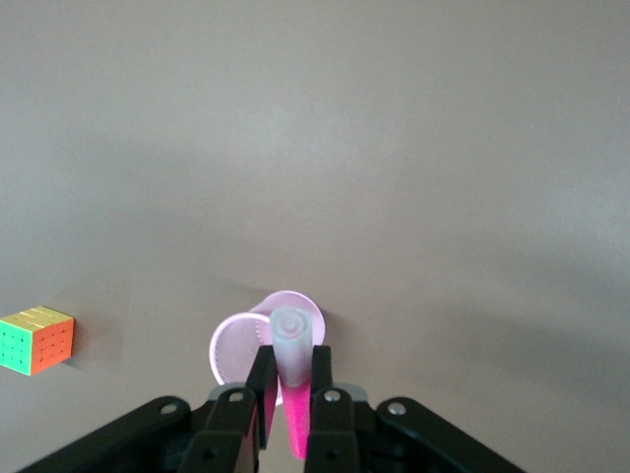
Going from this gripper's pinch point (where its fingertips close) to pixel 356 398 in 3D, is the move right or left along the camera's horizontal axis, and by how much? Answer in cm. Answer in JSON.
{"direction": "right", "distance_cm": 2.4}

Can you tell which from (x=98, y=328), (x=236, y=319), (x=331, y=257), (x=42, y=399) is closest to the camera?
(x=236, y=319)

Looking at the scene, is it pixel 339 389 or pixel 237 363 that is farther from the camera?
pixel 237 363

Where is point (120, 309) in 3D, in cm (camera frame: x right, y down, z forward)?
(-25.8, 9.1, 49.7)

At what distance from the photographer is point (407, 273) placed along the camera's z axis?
393 millimetres

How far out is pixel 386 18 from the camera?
1.212ft

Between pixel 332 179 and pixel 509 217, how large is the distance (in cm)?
17.7

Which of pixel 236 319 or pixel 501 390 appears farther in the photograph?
pixel 501 390

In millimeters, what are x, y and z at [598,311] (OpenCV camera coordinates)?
(260, 66, 351)

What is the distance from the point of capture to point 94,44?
460 mm

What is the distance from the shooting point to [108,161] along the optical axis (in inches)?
18.68

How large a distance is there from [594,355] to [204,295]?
413 millimetres

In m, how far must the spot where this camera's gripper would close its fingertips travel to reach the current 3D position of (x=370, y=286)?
0.250

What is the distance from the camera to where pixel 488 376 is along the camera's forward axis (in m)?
0.383

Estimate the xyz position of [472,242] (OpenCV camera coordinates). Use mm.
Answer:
(152, 2, 373)

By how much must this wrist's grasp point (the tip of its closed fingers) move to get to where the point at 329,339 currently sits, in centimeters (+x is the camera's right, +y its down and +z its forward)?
(2.3, 4.8, 26.0)

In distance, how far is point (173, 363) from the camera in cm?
48.4

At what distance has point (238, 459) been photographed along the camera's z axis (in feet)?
0.287

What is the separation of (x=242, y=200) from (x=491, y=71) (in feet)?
0.927

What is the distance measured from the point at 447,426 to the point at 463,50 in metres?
0.355

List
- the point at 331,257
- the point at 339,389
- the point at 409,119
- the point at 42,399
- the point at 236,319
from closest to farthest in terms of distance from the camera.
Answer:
1. the point at 339,389
2. the point at 236,319
3. the point at 409,119
4. the point at 331,257
5. the point at 42,399

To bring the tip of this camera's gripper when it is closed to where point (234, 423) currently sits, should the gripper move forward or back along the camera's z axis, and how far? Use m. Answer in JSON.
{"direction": "back", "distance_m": 0.060}

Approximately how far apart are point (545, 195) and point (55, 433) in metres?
0.707

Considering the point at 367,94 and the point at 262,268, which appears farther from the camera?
the point at 262,268

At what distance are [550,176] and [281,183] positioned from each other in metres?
0.264

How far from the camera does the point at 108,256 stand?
492 millimetres

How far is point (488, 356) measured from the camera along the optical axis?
38.1 centimetres
